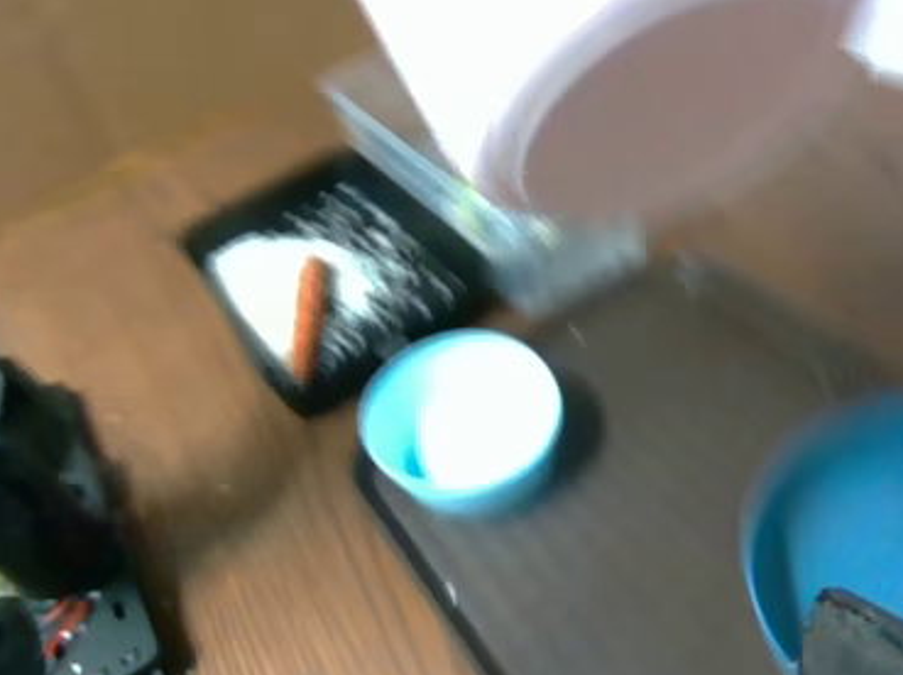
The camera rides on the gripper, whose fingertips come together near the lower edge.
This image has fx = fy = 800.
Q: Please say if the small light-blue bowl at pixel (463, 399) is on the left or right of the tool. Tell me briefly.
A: Should be right.
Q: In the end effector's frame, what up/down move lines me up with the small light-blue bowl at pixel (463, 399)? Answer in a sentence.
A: Move the gripper 17.0cm down.
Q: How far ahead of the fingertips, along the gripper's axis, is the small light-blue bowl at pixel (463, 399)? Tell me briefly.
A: 41.2cm more.
